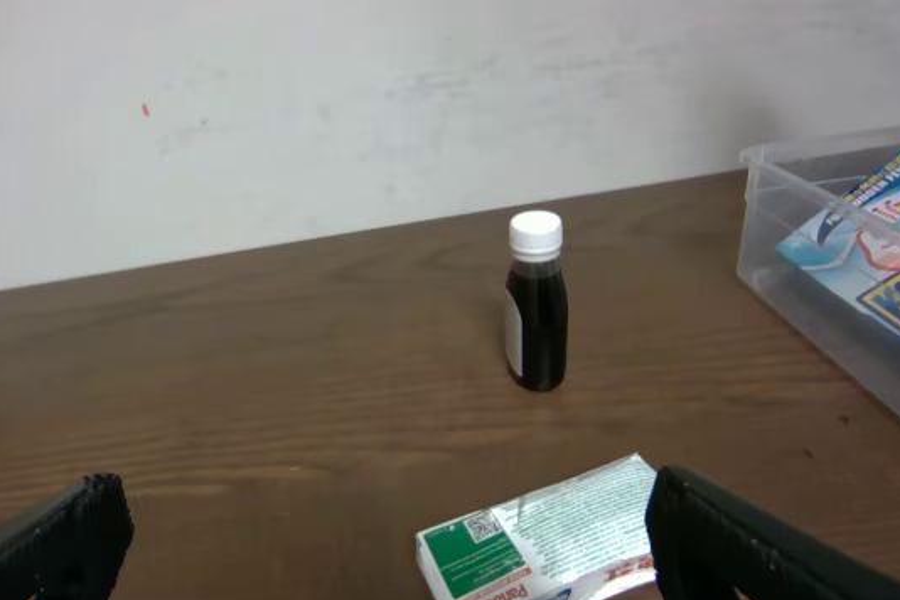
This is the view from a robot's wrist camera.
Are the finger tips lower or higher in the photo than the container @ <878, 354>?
lower

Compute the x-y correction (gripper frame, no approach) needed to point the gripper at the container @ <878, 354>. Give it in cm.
28.7 centimetres right, then 8.8 centimetres down

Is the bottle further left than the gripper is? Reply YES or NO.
NO

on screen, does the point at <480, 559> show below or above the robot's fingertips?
below

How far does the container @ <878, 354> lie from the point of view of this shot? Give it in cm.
30.7 centimetres

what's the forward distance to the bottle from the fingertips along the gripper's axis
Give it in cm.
22.4 centimetres

